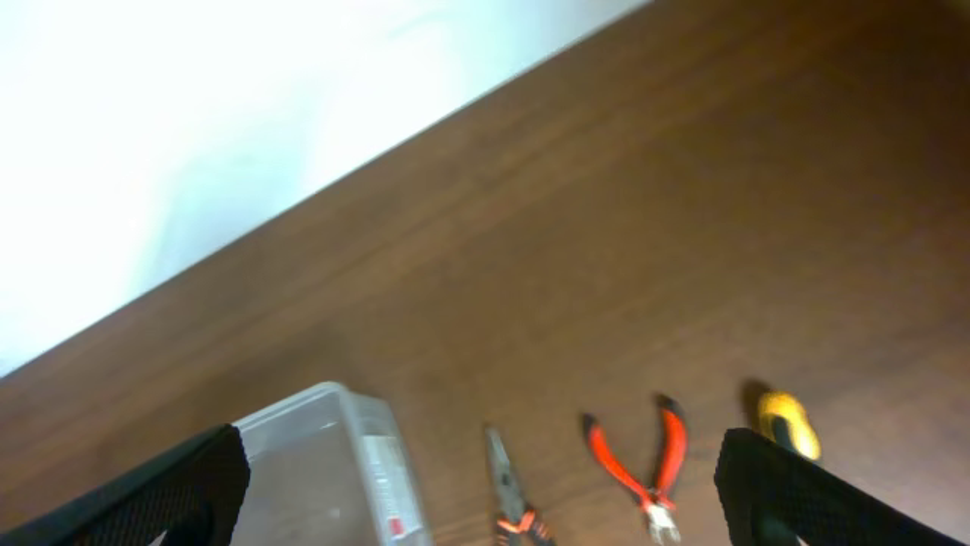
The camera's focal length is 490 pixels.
The forward offset of the red-handled pliers located at 655,502 from the gripper's fingertips along the gripper's axis is 20.6cm.
With the gripper as reference, the red-handled pliers located at 655,502 sit to the right.
In the camera picture, the jaws need to travel toward the red-handled pliers located at 655,502 by going down.
